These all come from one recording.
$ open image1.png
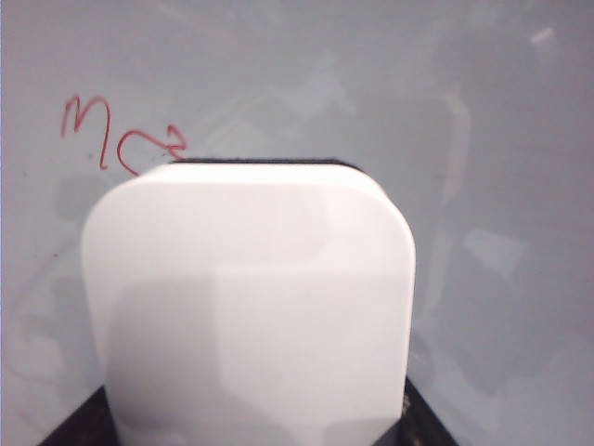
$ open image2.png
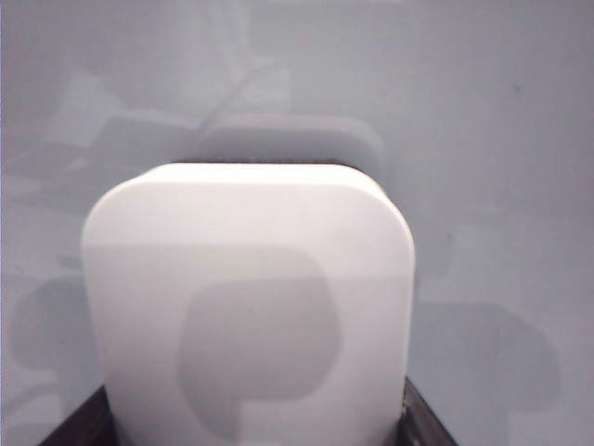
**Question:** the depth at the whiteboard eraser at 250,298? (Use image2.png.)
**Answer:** 3.2 in.

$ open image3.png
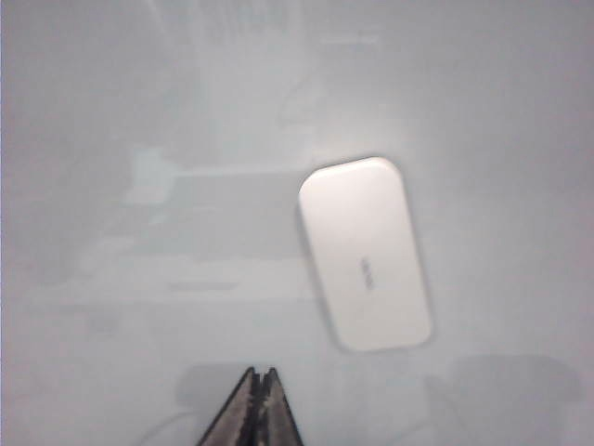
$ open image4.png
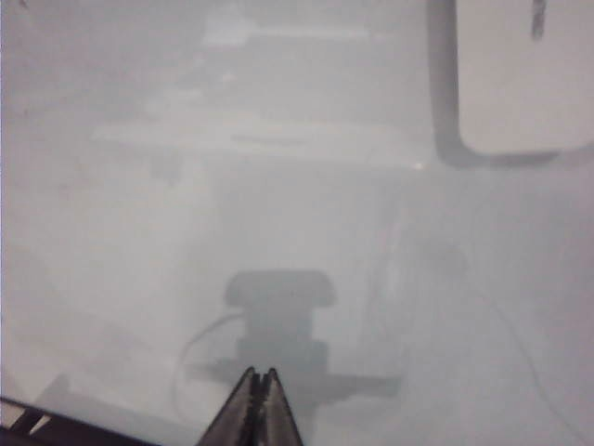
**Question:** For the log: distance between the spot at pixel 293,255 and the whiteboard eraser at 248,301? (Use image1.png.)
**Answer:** 0.5 in.

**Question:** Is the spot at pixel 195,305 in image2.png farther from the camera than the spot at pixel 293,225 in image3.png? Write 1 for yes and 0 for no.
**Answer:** 0

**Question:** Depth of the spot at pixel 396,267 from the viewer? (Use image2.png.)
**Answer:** 3.1 in.

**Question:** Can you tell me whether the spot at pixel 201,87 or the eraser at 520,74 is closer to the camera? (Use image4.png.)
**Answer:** The eraser at 520,74.

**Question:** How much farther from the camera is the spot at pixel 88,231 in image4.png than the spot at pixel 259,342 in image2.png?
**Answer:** 9.7 in.

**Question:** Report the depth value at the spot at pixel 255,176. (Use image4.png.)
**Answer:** 10.3 in.

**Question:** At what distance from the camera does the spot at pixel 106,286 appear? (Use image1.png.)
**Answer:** 3.1 in.

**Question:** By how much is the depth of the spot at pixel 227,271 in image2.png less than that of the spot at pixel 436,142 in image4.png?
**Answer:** 5.7 in.

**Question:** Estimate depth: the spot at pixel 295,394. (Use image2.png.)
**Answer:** 3.5 in.

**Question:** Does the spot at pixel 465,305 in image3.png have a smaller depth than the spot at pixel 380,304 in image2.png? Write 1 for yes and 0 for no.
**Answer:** 0

